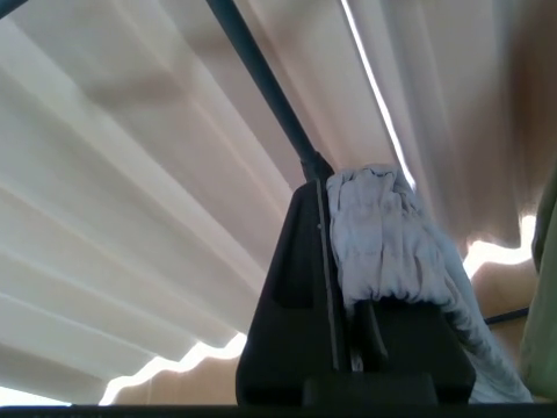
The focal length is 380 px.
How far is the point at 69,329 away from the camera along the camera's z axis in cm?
109.8

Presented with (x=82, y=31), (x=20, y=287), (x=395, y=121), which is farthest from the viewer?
(x=20, y=287)

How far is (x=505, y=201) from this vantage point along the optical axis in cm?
89.7

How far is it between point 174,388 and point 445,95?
1.238 meters

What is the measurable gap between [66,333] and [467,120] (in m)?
1.174

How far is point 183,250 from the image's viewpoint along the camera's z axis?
898 mm

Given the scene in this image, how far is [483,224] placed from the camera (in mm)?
971

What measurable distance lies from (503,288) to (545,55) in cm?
64.2

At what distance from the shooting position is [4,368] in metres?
1.206

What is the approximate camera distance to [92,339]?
1164mm

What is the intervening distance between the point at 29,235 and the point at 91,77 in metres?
0.424

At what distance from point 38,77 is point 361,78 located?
49.3 cm

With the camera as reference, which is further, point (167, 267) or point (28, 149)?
point (167, 267)

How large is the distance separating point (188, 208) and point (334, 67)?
0.410 meters

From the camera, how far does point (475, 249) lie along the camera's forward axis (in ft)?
3.458

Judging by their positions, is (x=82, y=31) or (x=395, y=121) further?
(x=395, y=121)

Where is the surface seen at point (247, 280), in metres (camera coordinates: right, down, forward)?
(-0.081, 0.189, 1.014)

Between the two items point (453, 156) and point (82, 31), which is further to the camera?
point (453, 156)

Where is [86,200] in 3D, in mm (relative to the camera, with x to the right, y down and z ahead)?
(-379, -17, 772)

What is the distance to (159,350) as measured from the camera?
1274 millimetres

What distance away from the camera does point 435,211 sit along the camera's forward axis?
89.4 centimetres

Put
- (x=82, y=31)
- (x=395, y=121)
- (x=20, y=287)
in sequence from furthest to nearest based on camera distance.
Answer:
1. (x=20, y=287)
2. (x=395, y=121)
3. (x=82, y=31)

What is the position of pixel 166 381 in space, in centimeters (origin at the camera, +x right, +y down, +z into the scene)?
(-39.1, 60.4, 134.8)
